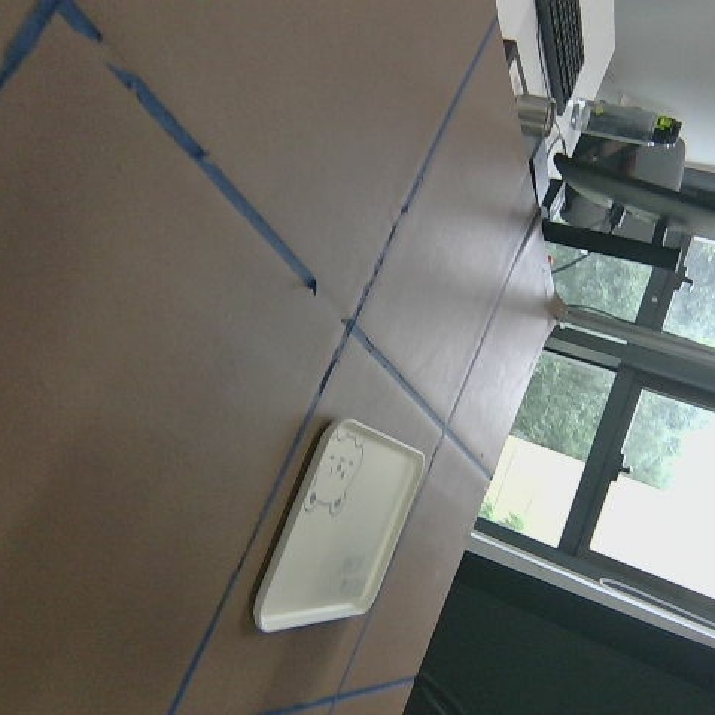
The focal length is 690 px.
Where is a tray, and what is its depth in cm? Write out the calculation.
Location: (332, 554)
Edge pixels: (304, 625), (381, 434)
Span in the image = √((381 − 304)² + (625 − 434)²) = 206 px
Actual span ≈ 23.0 cm
Distance = focal length × actual span / span in the image = 690 × 23.0 / 206 = 77.0 cm
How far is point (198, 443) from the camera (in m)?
0.528
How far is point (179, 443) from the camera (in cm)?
50.8
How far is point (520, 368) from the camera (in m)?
1.388
